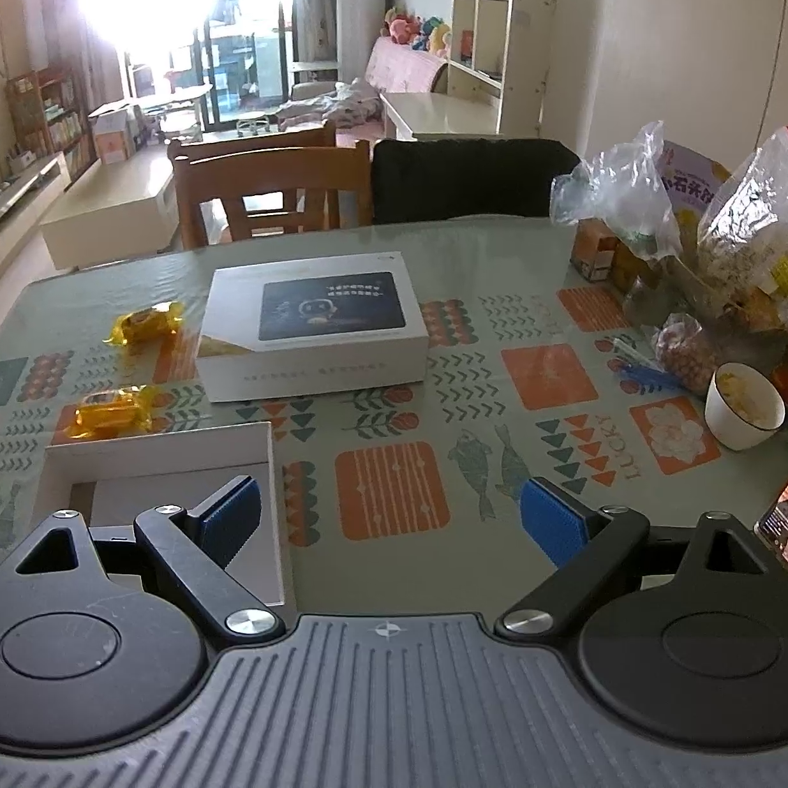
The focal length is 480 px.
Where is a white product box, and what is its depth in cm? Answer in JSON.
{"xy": [315, 325], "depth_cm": 51.0}
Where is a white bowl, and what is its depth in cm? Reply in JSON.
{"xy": [730, 429], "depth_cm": 44.6}
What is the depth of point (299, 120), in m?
2.647
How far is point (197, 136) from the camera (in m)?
2.811
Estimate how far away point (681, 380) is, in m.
0.533
